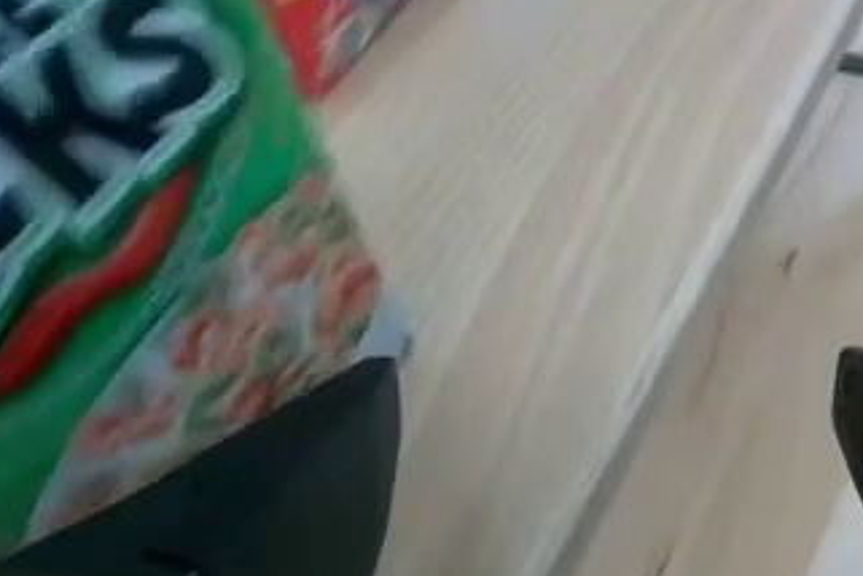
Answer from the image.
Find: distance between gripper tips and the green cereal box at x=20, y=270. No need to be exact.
About 3 inches.

